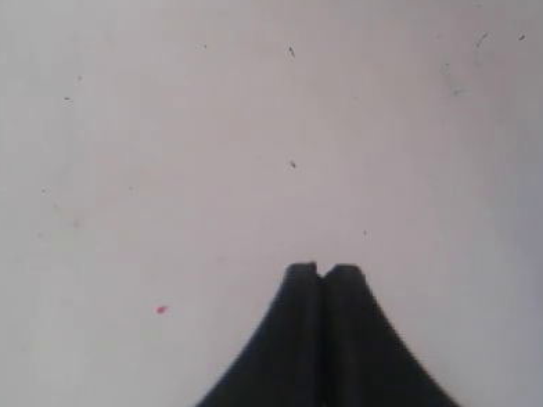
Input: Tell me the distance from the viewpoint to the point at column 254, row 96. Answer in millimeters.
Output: approx. 416 millimeters
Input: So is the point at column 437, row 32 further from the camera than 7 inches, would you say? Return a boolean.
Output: true
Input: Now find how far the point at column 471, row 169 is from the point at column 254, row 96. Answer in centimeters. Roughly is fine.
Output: approx. 14 centimeters
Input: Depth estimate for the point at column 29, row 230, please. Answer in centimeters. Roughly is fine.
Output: approx. 40 centimeters
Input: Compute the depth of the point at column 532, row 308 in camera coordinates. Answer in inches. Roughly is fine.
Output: approx. 14 inches
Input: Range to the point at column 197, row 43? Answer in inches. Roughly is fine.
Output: approx. 17 inches
